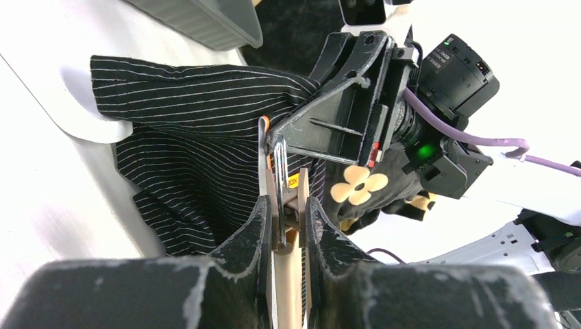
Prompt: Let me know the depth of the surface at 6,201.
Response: 13.8 centimeters

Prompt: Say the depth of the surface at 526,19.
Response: 62.9 centimeters

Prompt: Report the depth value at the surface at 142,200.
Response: 20.8 centimeters

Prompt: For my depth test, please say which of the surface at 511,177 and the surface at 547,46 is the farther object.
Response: The surface at 547,46

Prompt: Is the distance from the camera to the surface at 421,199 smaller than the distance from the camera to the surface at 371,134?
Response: No

